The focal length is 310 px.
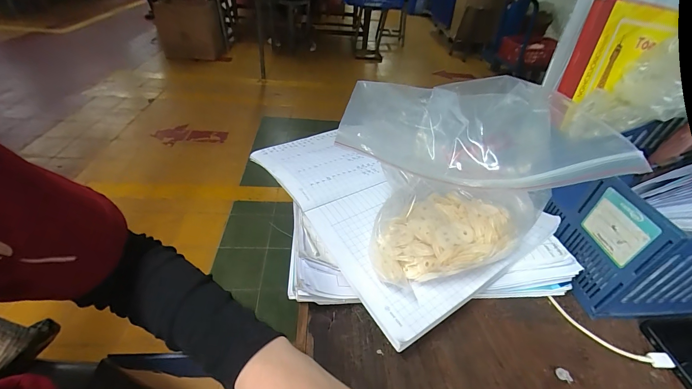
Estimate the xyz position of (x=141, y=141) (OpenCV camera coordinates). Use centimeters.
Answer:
(-117.9, -30.4, 178.9)

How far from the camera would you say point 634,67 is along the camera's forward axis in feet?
1.190

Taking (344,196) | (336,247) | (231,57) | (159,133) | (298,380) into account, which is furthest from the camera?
(231,57)

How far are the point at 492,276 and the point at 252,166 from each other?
1.372 meters

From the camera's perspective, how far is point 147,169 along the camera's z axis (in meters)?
1.818

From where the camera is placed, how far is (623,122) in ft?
1.143

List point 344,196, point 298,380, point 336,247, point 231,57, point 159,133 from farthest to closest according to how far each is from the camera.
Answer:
point 231,57, point 159,133, point 344,196, point 336,247, point 298,380

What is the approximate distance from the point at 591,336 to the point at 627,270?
0.075 metres

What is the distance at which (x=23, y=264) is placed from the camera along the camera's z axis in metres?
0.226

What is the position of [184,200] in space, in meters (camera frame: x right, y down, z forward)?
(-0.750, 0.026, 1.438)

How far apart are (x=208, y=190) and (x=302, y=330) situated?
127.8 centimetres

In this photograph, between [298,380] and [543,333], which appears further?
[543,333]

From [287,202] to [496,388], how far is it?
1248mm

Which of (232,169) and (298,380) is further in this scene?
(232,169)

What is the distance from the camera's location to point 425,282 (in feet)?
1.016

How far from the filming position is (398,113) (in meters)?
0.333

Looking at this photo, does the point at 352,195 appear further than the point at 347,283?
Yes

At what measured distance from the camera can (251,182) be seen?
5.057 ft

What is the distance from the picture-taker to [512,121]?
30.0 centimetres

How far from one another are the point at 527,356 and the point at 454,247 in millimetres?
117

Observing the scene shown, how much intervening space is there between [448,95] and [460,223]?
0.134m

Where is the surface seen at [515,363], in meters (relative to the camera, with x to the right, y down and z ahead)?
(0.156, 0.155, 0.285)

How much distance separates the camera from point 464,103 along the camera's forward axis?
30.4cm
